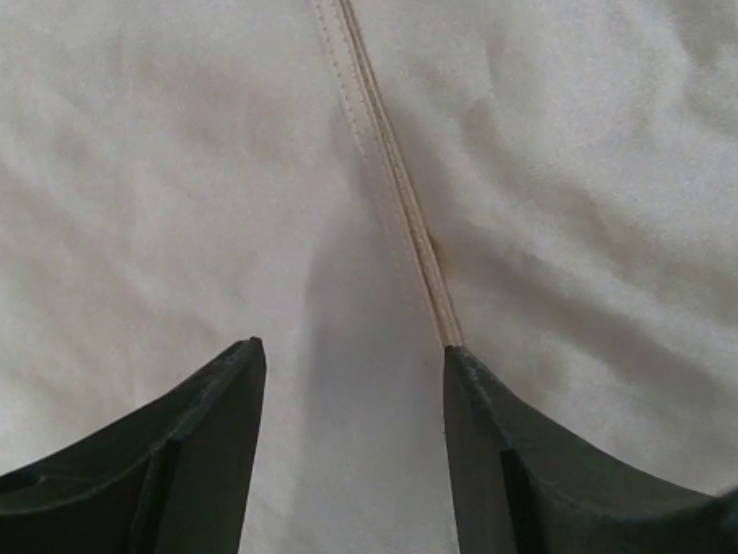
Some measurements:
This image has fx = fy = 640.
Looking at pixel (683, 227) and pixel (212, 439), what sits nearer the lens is pixel (212, 439).
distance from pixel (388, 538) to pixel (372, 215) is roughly 90 mm
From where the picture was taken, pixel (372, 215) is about 171 mm away.
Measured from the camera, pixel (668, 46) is 150 mm away.
